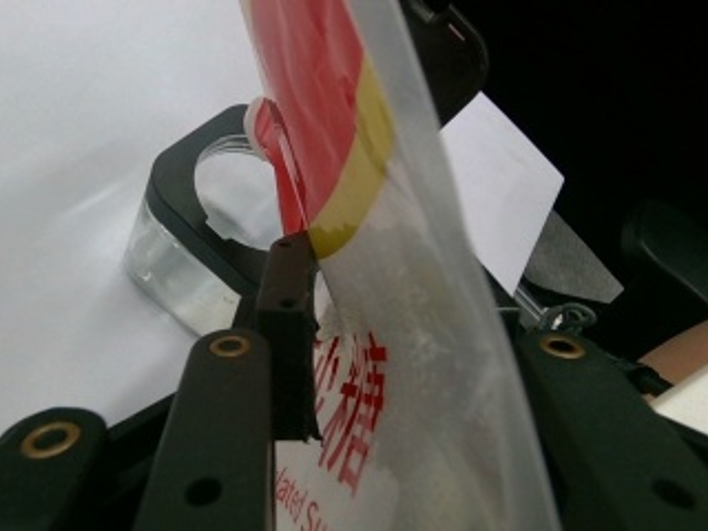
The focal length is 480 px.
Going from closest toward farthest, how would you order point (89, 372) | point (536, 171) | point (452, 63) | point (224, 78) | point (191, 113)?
point (452, 63) → point (89, 372) → point (191, 113) → point (224, 78) → point (536, 171)

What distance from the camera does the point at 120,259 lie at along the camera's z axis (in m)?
0.238

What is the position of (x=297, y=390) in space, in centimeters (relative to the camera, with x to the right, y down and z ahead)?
(-1.0, 2.2, 8.5)

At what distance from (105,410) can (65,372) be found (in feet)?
0.080

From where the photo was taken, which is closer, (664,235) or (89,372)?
(89,372)

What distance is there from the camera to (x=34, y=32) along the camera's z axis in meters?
0.261

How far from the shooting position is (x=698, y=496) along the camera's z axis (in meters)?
0.054

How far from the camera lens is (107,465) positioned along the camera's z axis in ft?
0.197

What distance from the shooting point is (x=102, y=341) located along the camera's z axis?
218 millimetres

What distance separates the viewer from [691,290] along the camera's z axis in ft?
1.306

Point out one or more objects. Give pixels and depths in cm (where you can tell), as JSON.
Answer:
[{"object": "container", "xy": [182, 253], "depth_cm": 18.8}, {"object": "bag", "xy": [379, 133]}]

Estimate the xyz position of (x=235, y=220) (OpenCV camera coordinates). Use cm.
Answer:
(-7.1, -2.7, 28.4)

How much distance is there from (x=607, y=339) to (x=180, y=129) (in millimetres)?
413

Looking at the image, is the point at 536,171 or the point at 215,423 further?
the point at 536,171

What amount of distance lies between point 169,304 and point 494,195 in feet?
0.981

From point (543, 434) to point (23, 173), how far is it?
0.853ft

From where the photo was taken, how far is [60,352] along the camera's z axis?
20.7 cm

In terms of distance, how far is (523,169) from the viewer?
1.520ft
